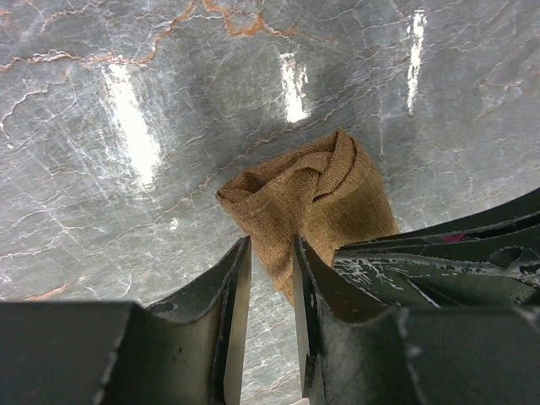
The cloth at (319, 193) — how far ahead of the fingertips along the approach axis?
1.8cm.

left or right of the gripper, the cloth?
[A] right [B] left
A

